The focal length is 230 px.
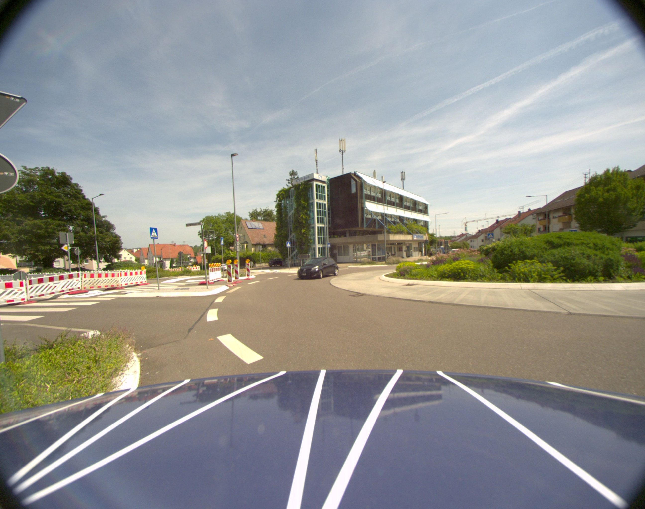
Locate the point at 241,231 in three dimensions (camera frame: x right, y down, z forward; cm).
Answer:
(-2162, -663, 5953)

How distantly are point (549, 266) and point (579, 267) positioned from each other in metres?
0.73

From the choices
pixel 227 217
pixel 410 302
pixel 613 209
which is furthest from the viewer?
pixel 227 217

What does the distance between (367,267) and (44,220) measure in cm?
3784

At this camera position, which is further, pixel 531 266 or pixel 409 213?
pixel 409 213

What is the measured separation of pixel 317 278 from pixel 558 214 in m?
57.5

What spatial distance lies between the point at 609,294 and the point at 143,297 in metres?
17.0

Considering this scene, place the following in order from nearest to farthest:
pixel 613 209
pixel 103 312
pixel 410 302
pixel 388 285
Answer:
pixel 410 302 < pixel 103 312 < pixel 388 285 < pixel 613 209

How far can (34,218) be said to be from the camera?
26.5m

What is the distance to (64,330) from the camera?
5.96 metres

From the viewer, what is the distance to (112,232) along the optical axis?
32443mm

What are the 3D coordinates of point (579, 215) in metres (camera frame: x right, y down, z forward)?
(29.14, -4.70, 25.77)

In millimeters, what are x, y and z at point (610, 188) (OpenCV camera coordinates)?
(30670, -7377, 24238)

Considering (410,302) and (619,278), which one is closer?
(410,302)

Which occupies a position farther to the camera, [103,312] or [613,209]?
[613,209]

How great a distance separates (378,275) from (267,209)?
67.5 m

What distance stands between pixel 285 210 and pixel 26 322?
106 ft

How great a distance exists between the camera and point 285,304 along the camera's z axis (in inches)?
307

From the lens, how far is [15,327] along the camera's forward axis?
652 cm

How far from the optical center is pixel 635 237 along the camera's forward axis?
2869cm

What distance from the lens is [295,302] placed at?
317 inches

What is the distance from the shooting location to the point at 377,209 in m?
35.6

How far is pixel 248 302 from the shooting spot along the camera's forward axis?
8.53 metres
